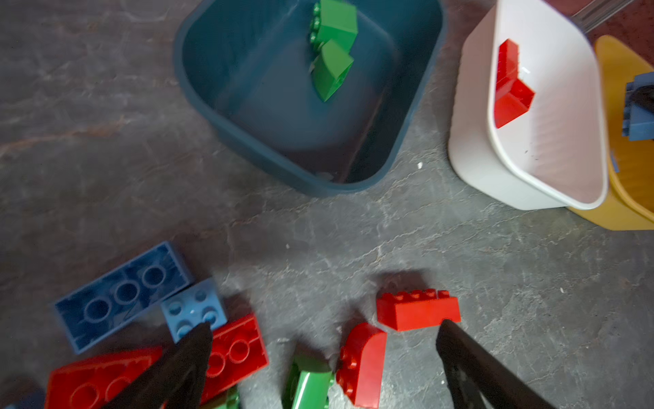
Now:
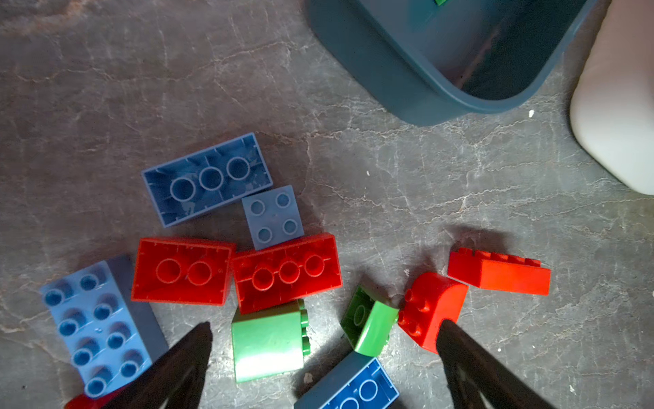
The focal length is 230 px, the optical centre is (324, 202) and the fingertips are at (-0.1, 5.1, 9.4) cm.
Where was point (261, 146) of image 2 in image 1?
[179, 247]
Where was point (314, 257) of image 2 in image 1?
[238, 342]
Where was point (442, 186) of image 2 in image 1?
[357, 242]
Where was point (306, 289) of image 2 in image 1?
[233, 377]
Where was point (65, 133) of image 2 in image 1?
out of view
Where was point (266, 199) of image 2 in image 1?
[183, 298]
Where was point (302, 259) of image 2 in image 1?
[226, 348]
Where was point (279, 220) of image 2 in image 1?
[198, 315]
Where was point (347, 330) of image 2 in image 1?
[285, 406]
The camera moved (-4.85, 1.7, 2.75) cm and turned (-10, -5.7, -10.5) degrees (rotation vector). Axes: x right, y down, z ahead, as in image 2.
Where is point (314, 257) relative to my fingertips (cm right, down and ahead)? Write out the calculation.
Match in image 1: (238, 342)
Lens distortion: small
Without the rotation = (238, 342) rotated by (10, 5.7, 10.5) degrees = (251, 275)
Parallax in x = 251 - 314 = -63 px
Pixels from centre = 251 - 324 = -73 px
Depth = (focal length · move right - pixels from centre · move ahead) / parallax = (230 · (-4.85) - (-73) · 2.75) / (-63) = (-1115.5 - (-200.75)) / (-63) = -914.75 / (-63) = 14.5 cm
Right of the camera ≈ -0.6 cm
Down from the camera ≈ 3.2 cm
Offset = (right, down, depth) - fingertips = (-0.6, 3.2, 14.5) - (-0.1, 5.1, 9.4) = (-0.5, -1.9, 5.1) cm
Between the fingers? no
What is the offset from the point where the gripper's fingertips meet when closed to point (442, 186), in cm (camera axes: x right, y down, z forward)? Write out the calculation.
Match in image 1: (357, 242)
Lens distortion: small
Without the rotation = (357, 242) rotated by (10, 5.7, 10.5) degrees = (376, 209)
Parallax in x = 376 - 442 = -66 px
Pixels from centre = 376 - 324 = 52 px
Depth = (focal length · move right - pixels from centre · move ahead) / parallax = (230 · (-4.85) - 52 · 2.75) / (-66) = (-1115.5 - 143) / (-66) = -1258.5 / (-66) = 19.1 cm
Right of the camera = (x - centre x) · depth / focal length = (442 - 324) · 19.1 / 230 = 9.8 cm
Down from the camera = (y - centre y) · depth / focal length = (186 - 202) · 19.1 / 230 = -1.3 cm
Offset = (right, down, depth) - fingertips = (9.8, -1.3, 19.1) - (-0.1, 5.1, 9.4) = (9.9, -6.4, 9.7) cm
Between the fingers? no
